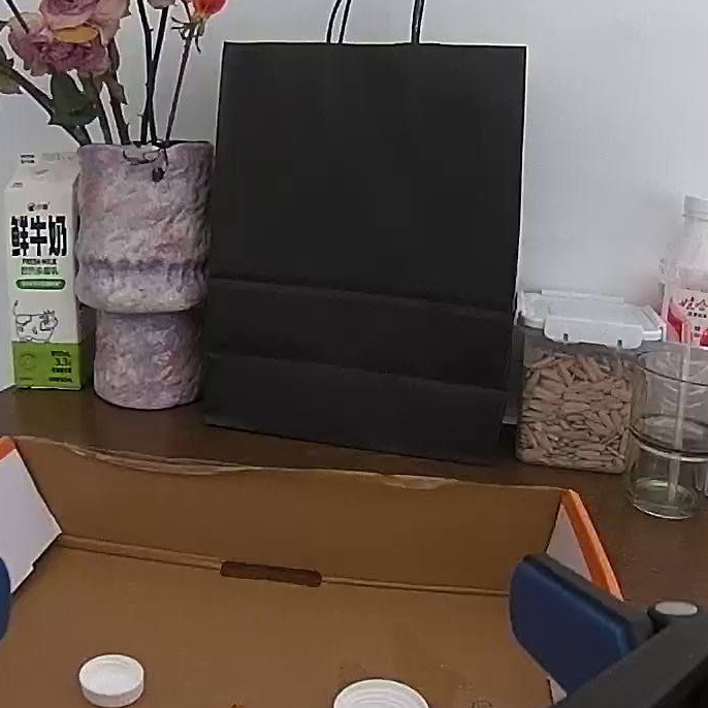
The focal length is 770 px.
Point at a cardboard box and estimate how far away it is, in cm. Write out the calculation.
Pixel: (40, 201)
Edges: (39, 154), (50, 387)
Apparent size = √((50 - 39)² + (387 - 154)²) = 233 px
Physical size ≈ 23.2 cm
Depth = focal length × physical size / apparent size = 770 × 23.2 / 233 = 76.7 cm
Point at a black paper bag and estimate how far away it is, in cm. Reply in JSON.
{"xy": [366, 169], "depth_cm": 57.7}
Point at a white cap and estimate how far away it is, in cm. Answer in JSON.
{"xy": [115, 677], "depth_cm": 33.4}
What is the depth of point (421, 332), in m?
0.590
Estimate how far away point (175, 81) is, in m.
0.673
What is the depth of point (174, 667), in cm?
35.9
